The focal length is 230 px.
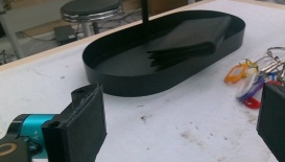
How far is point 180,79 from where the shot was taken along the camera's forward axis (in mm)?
293

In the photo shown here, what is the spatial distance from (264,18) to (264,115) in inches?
18.50

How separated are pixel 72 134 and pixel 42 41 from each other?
2.362m

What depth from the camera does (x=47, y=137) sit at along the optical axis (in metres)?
0.071

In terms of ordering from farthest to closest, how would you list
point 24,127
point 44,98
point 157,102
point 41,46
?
1. point 41,46
2. point 44,98
3. point 157,102
4. point 24,127

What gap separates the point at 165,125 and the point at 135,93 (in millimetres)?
64

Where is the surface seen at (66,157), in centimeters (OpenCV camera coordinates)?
(-2.4, 2.4, 7.1)

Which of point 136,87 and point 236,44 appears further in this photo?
point 236,44

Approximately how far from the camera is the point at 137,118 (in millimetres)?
247

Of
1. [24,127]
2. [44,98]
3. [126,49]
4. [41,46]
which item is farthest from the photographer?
[41,46]

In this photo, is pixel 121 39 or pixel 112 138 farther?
pixel 121 39

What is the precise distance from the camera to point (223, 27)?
1.161 feet

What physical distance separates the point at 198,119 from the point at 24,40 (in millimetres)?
2398

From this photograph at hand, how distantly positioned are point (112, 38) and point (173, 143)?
0.761 ft

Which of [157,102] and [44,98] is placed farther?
[44,98]

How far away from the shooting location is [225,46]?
33.5 centimetres

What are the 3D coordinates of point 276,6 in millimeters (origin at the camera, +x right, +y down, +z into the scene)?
(361, -200, 592)

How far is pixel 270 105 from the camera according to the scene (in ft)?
0.304

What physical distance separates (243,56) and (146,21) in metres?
0.174

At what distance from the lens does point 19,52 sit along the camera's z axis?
1670 mm

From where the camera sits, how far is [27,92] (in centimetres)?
31.5

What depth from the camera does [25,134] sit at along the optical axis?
0.082 metres

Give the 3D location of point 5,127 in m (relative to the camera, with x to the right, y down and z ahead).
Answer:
(-0.148, 0.052, 0.256)
